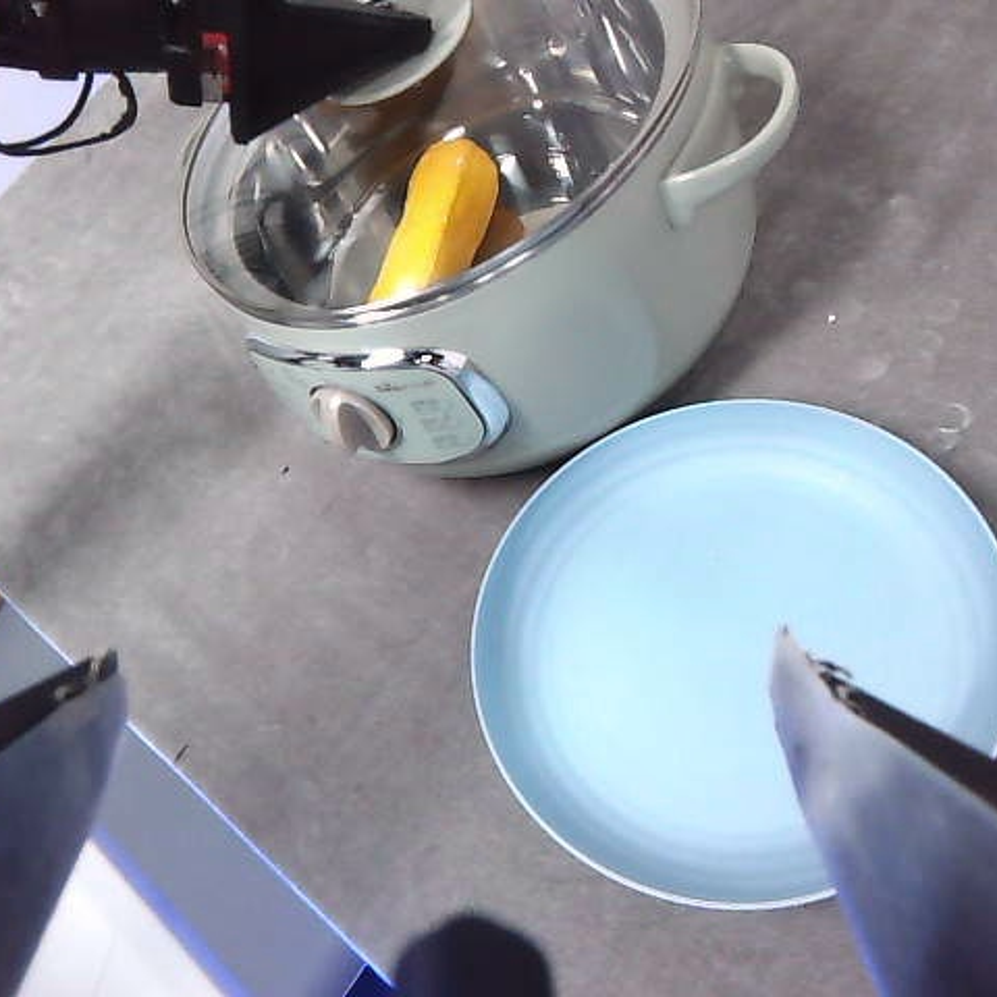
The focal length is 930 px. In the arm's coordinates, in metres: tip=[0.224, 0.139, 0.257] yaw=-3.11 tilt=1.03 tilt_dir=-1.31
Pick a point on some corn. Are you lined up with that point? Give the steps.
Corn: at (437, 214)
Spot straight below the gripper: (704, 960)
Gap right in the picture: about -0.066 m
Gap up in the picture: about 0.308 m
Picture right, in the arm's axes = (cos(yaw), sin(yaw)) = (cos(-3.11), sin(-3.11)) = (-1.000, -0.032)
Picture up, in the arm's axes = (-sin(yaw), cos(yaw)) = (0.032, -1.000)
Move = gap right * picture right + gap up * picture up = -0.066 * (-1.000, -0.032) + 0.308 * (0.032, -1.000) = (0.076, -0.306) m
New position = tip + move = (0.224, 0.139) + (0.076, -0.306) = (0.300, -0.167) m
Distance to move = sqrt(0.076^2 + (-0.306)^2) = 0.315 m
Lined up (within 0.02 m)? 0.315 >= 0.02, so no
